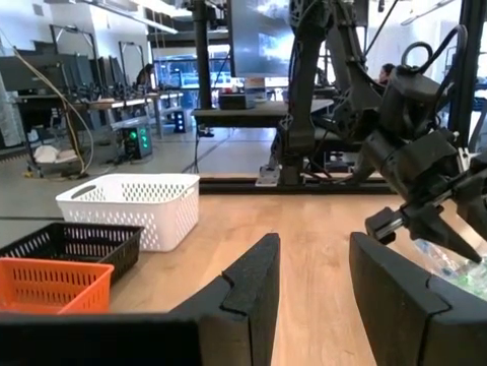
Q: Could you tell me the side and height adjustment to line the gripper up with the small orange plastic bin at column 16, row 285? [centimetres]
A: left: 32.7; down: 18.8
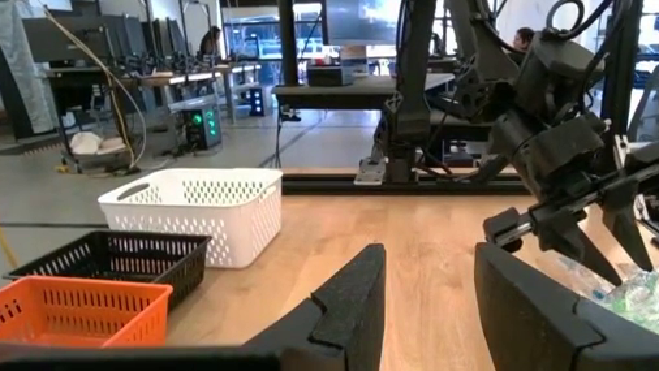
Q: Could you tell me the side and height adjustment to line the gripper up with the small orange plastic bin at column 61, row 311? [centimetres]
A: left: 31.2; down: 18.7
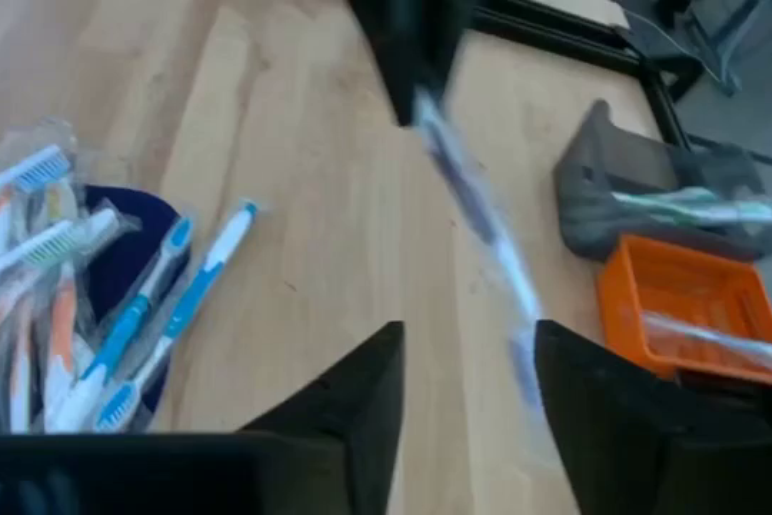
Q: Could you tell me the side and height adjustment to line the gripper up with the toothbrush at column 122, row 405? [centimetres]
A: left: 17.3; down: 10.5
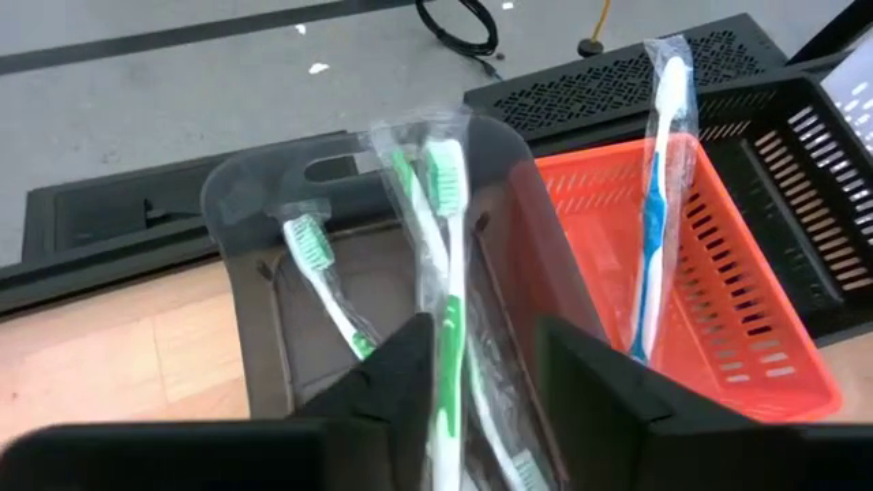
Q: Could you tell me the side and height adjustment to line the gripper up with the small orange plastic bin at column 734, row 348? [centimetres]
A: right: 14.9; down: 7.5
